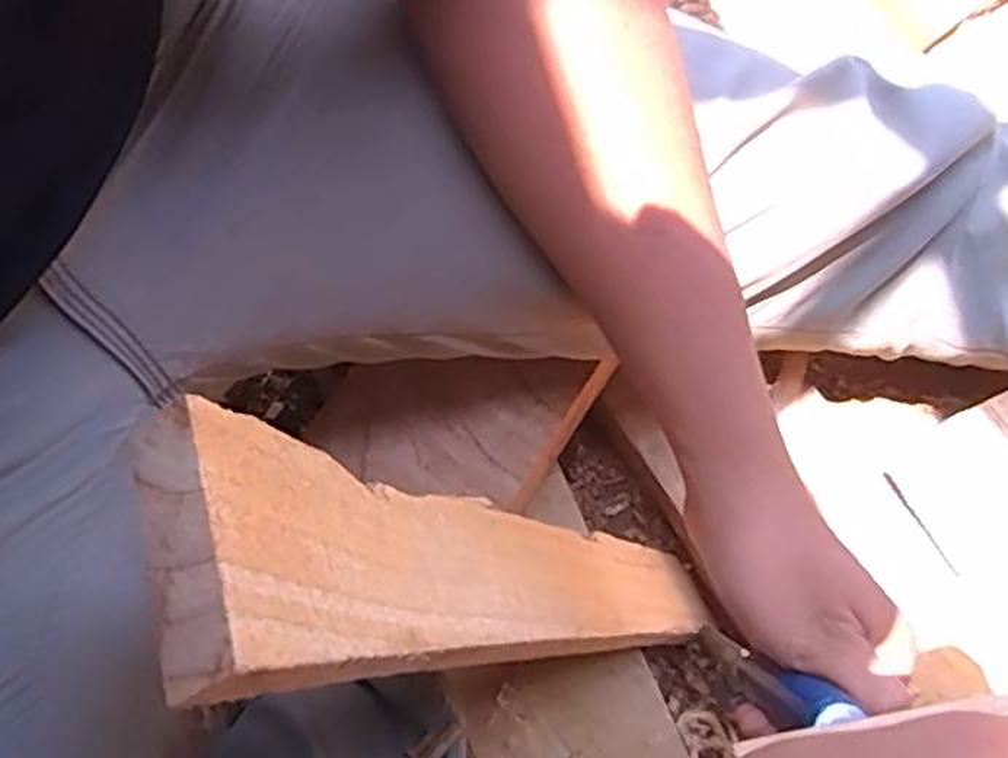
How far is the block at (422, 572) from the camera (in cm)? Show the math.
Endpoints: (161, 675), (704, 605)
Actual size ≈ 22.7 cm
Size in pixels = √((704 - 161)² + (675 - 605)²) = 547 px
Focal length ≈ 880 px
Distance from the camera = focal length · actual size / size in pixels = 880 · 22.7 / 547 = 36.5 cm
